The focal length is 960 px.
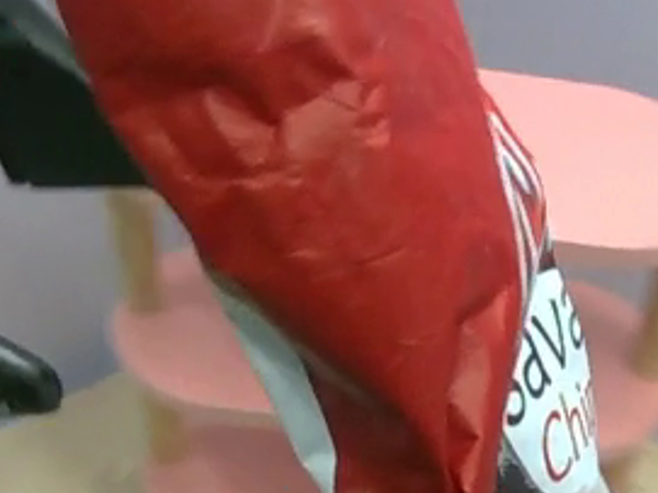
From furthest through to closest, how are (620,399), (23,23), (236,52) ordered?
1. (620,399)
2. (23,23)
3. (236,52)

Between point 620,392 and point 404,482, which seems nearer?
point 404,482

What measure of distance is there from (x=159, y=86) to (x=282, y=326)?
0.76 inches

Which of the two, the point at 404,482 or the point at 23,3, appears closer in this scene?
the point at 404,482

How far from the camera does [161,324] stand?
26.93 inches

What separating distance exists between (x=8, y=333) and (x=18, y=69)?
591mm

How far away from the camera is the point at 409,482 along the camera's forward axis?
76 millimetres

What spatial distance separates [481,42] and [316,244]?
84.2 cm

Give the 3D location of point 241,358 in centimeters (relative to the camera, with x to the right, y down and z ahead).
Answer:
(-5.8, 7.7, 66.2)

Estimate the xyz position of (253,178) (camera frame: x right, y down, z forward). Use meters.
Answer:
(-0.005, -0.005, 0.067)

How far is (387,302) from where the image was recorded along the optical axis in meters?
0.071

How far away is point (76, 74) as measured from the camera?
0.942 feet

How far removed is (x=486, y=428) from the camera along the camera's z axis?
7.9cm

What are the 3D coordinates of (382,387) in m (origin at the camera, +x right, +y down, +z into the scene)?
(0.004, 0.011, 0.072)

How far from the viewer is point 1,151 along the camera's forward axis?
315mm

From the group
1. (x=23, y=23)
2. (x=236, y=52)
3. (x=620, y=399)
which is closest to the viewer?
(x=236, y=52)

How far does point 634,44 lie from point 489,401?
28.16 inches

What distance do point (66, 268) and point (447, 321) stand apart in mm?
802

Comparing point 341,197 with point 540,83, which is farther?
point 540,83

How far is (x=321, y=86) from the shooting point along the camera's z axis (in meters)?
0.068

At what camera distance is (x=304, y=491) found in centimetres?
77.5

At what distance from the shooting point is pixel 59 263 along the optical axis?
838mm

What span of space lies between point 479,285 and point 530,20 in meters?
0.780
